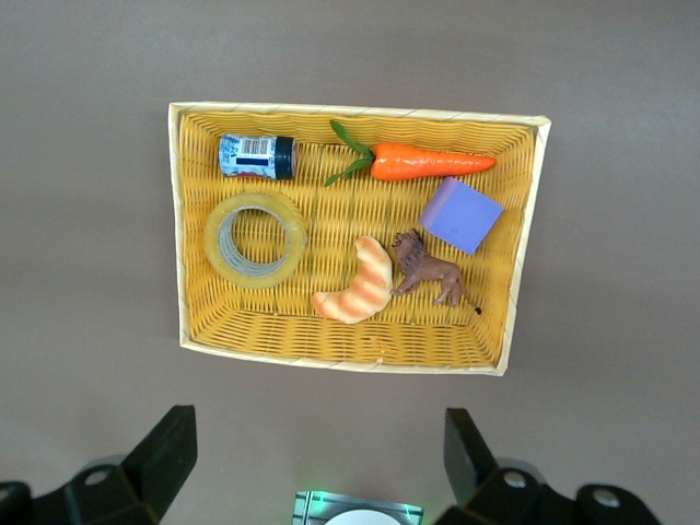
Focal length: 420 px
Measured along the approach axis, the fingertips are short of the tape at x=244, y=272 by 33.4 cm.
Compared with the fingertips, the yellow basket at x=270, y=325 sits off to the side by 9.0 cm to the left.
In camera coordinates, the yellow basket has a depth of 53.7 cm.
To line the gripper up with the tape, it needs to move 11.2 cm to the left.
